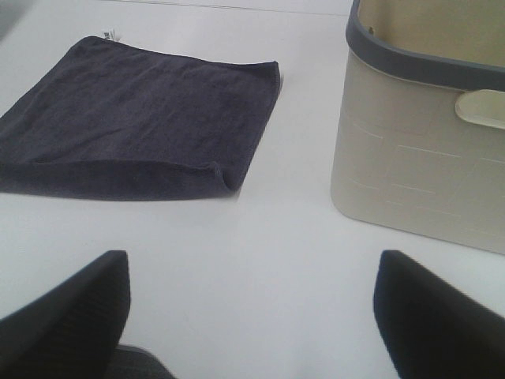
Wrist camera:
1. How far is the fingertip position from the towel seen at (143, 118)? Report lengths in cm.
43.5 cm
